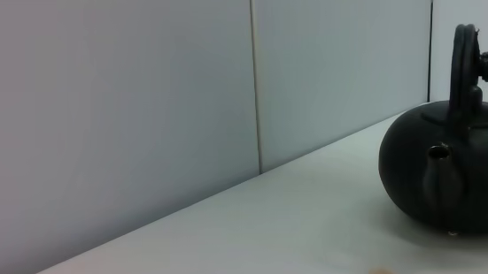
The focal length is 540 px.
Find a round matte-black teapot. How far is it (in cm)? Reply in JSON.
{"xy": [467, 165], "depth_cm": 38.6}
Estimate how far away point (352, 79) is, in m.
0.704
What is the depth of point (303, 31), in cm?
61.1
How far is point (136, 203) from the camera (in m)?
0.486
